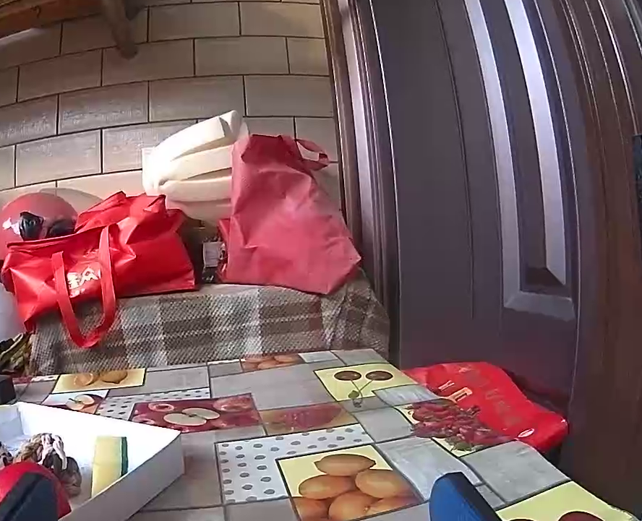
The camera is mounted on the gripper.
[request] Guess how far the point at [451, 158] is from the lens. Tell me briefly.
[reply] The distance between the lens and the point at [451, 158] is 93.5 cm.
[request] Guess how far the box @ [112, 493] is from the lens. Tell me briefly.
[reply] The distance between the lens and the box @ [112, 493] is 26.7 cm.
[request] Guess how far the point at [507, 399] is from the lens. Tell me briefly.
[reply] The distance between the lens and the point at [507, 399] is 72.4 cm.
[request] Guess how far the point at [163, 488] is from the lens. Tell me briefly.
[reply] The distance between the lens and the point at [163, 488] is 33.0 cm.
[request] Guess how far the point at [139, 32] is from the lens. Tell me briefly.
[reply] The distance between the lens and the point at [139, 32] is 115.3 cm.
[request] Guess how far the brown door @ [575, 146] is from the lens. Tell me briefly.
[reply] The distance between the lens and the brown door @ [575, 146] is 59.9 cm.
